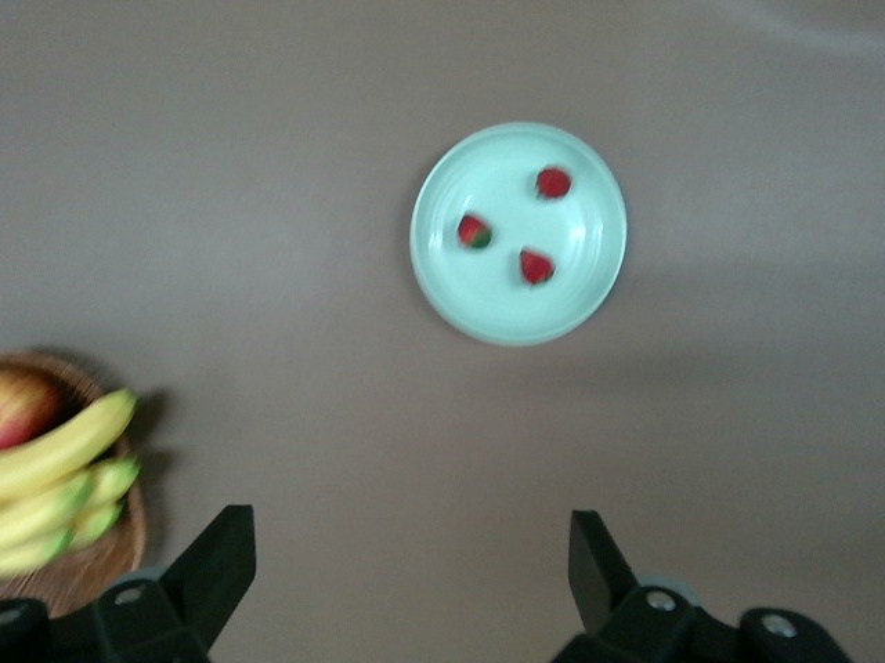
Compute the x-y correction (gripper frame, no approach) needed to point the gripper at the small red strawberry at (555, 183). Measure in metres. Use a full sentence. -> The alignment correction needed for the small red strawberry at (555, 183) in the gripper frame is 0.108 m right and 0.174 m up.
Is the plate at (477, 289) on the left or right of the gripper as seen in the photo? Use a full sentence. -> In this image, the plate at (477, 289) sits on the gripper's right.
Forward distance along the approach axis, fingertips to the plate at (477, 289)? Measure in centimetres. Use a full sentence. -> The along-axis distance from the fingertips to the plate at (477, 289) works out to 36.6 cm.
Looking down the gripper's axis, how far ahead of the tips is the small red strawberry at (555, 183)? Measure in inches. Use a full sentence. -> The axial distance from the jaws to the small red strawberry at (555, 183) is 13.4 in.
